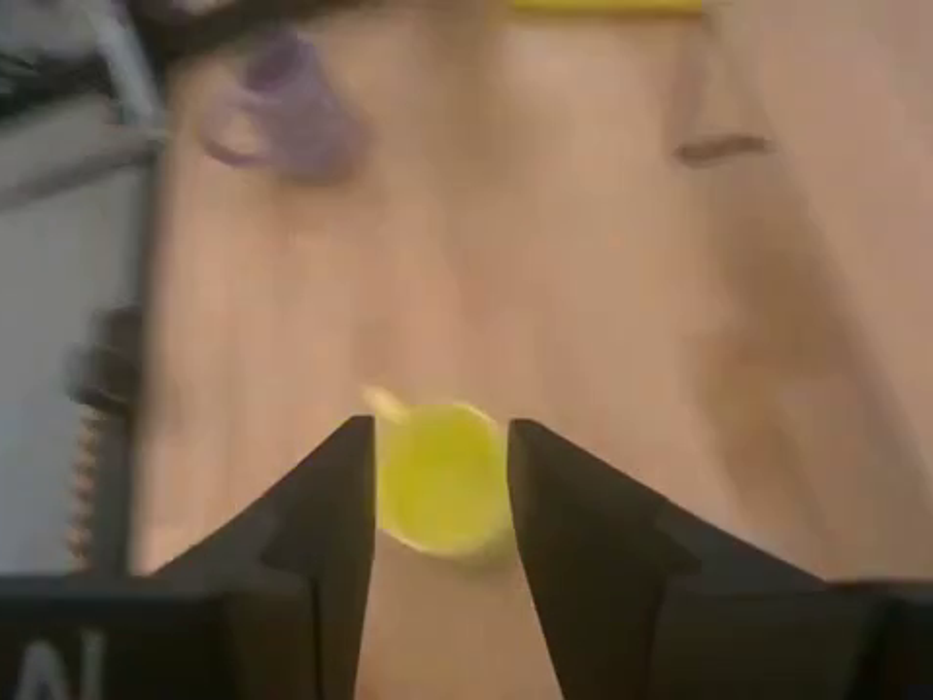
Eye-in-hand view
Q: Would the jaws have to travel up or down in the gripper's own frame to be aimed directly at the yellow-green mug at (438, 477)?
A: down
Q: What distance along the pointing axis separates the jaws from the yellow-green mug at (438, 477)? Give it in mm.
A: 237mm
